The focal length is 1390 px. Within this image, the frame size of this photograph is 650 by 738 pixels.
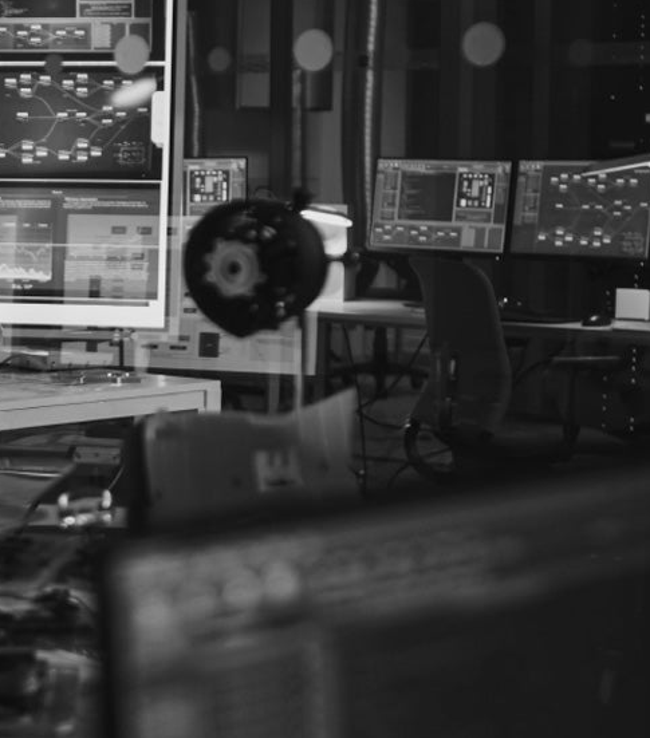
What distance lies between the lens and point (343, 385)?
5.46m

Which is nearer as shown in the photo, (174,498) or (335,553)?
(335,553)

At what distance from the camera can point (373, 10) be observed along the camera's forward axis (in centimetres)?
585

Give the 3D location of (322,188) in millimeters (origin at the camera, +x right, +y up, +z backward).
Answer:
(-11, 738, -5684)

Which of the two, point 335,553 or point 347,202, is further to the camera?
point 347,202

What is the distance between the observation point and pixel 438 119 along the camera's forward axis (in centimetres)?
572

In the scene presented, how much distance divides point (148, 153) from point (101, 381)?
668mm

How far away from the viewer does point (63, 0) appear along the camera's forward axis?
373 cm

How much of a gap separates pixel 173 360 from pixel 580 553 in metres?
3.81

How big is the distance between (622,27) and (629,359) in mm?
1542

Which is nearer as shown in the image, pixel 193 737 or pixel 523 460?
pixel 193 737

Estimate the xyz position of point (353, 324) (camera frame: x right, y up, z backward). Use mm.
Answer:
(106, 167, -5255)

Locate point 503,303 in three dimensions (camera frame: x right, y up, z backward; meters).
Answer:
(0.67, 0.25, -5.24)

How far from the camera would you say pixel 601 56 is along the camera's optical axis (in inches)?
215

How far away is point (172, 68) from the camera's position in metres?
3.64

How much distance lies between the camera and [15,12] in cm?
373

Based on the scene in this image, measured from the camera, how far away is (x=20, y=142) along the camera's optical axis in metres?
3.73

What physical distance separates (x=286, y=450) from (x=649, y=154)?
10.5 feet

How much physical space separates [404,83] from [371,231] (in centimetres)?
84

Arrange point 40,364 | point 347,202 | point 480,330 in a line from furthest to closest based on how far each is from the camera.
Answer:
point 347,202 → point 480,330 → point 40,364

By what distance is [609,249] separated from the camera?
4.75 m

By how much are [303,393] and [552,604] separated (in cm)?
486

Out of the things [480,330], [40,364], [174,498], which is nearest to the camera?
[174,498]
